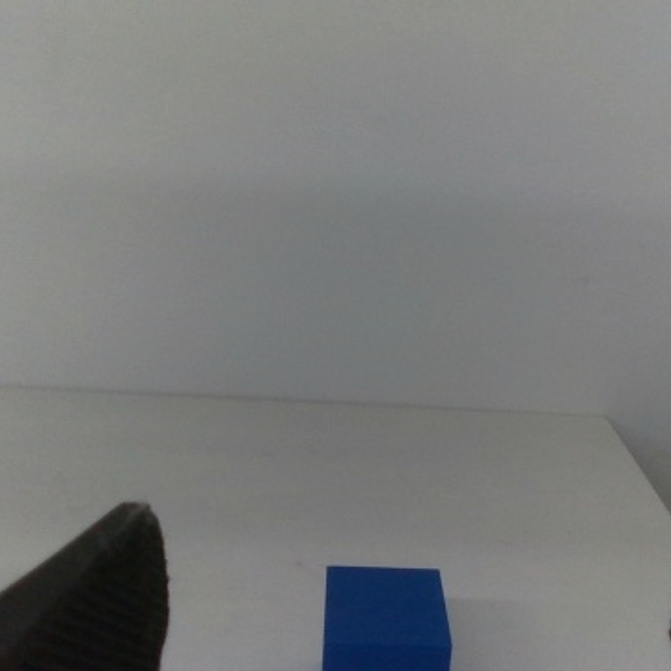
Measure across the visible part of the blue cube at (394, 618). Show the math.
Actual size ~ 4.9 cm
Endpoints: (325, 618), (446, 618)
Size in pixels = 446 - 325 = 121 px
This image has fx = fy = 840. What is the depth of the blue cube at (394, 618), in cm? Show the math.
Depth = focal length * actual size / size in pixels = 840 * 4.9 / 121 = 34.0 cm
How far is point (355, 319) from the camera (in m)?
0.658
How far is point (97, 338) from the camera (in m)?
0.656
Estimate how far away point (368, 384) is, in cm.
67.5
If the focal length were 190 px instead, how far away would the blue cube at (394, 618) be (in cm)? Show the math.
Depth = focal length * actual size / size in pixels = 190 * 4.9 / 121 = 7.7 cm
